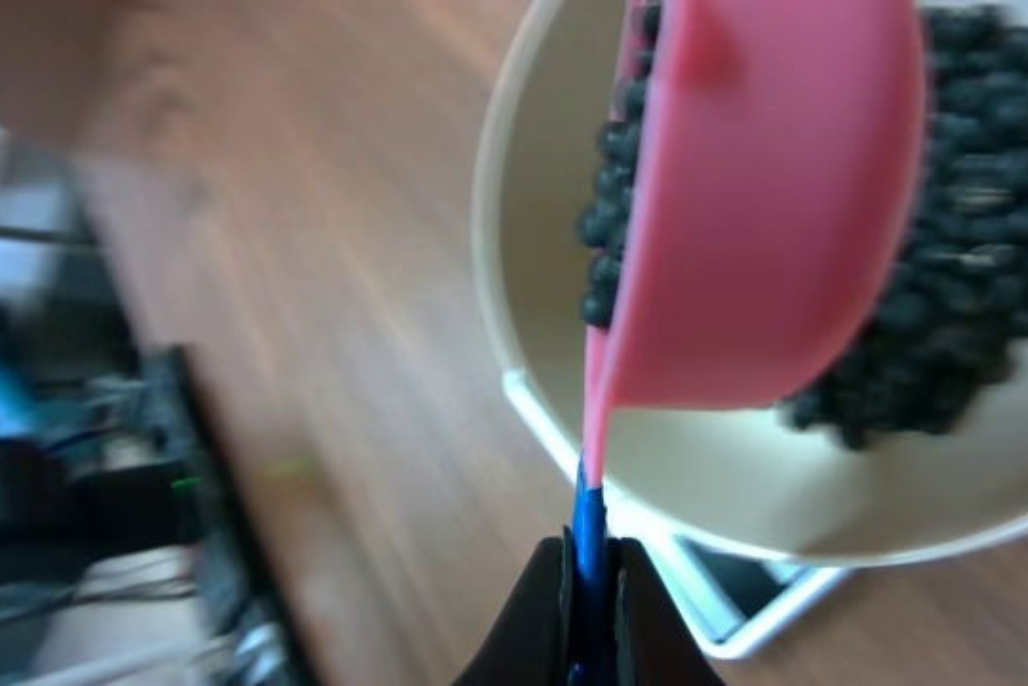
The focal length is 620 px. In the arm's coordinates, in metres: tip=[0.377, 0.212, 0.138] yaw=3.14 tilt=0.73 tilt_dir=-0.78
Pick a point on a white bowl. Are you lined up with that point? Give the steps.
White bowl: at (758, 486)
Spot straight below the gripper: (722, 507)
Gap right in the picture ≈ 0.003 m
Gap up in the picture ≈ 0.002 m
Picture right, in the arm's axes = (cos(yaw), sin(yaw)) = (cos(3.14), sin(3.14)) = (-1.000, 0.002)
Picture up, in the arm's axes = (-sin(yaw), cos(yaw)) = (-0.002, -1.000)
Move = gap right × picture right + gap up × picture up = 0.003 × (-1.000, 0.002) + 0.002 × (-0.002, -1.000) = (-0.003, -0.002) m
New position = tip + move = (0.377, 0.212) + (-0.003, -0.002) = (0.374, 0.210) m
Length of the move = √((-0.003)² + (-0.002)²) = 0.004 m
Lined up (within 0.02 m)? 0.004 < 0.02, so yes
